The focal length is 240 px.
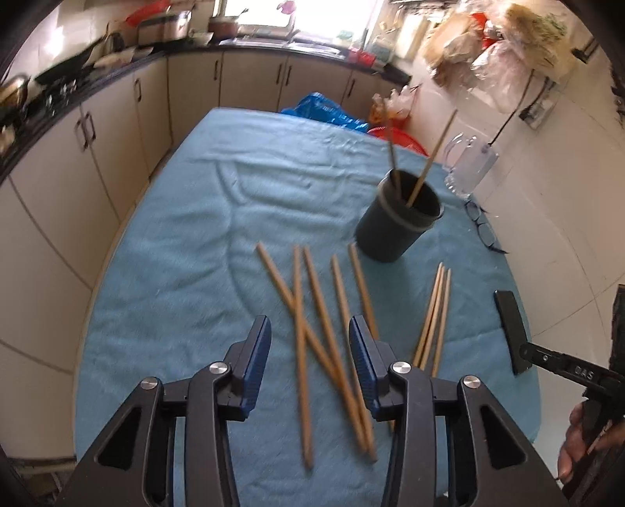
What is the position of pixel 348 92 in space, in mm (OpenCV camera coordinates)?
(218, -982, 1147)

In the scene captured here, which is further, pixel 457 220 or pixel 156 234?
pixel 457 220

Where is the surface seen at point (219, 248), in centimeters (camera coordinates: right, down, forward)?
(-10.6, -1.4, 26.5)

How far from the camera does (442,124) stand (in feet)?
2.675

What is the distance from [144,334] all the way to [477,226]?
0.619 meters

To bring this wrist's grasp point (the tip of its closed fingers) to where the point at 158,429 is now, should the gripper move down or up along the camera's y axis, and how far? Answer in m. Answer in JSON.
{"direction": "down", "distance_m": 0.017}

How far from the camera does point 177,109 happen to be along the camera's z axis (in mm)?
1143

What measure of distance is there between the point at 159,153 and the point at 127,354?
1539 mm

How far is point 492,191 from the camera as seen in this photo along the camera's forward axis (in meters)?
0.585

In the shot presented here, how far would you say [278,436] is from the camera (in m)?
0.172

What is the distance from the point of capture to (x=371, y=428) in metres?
0.186

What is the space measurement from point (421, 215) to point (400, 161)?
33.9 cm

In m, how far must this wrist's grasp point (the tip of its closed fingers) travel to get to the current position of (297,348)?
0.103

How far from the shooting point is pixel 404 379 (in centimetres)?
6.9

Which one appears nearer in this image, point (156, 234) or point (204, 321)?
point (204, 321)

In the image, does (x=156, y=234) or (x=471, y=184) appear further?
(x=471, y=184)

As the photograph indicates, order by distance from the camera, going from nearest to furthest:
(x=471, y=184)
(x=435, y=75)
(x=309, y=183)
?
(x=309, y=183)
(x=471, y=184)
(x=435, y=75)

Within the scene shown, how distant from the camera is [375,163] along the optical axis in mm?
460

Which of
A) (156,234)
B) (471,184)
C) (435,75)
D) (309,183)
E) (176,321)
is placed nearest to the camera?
(176,321)

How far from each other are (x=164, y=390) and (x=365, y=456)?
0.210 meters

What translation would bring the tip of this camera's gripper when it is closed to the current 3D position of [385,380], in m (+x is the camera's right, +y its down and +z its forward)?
(0.026, 0.006, -0.059)

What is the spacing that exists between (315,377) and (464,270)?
0.310 meters

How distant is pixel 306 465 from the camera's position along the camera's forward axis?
0.158 meters

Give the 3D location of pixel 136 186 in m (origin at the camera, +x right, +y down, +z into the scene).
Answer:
(-0.982, -0.415, 1.045)

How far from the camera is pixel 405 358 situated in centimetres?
24.4

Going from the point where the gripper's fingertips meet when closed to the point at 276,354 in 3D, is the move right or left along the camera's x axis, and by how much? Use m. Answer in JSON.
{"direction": "left", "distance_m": 0.033}

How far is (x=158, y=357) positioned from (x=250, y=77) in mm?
1437
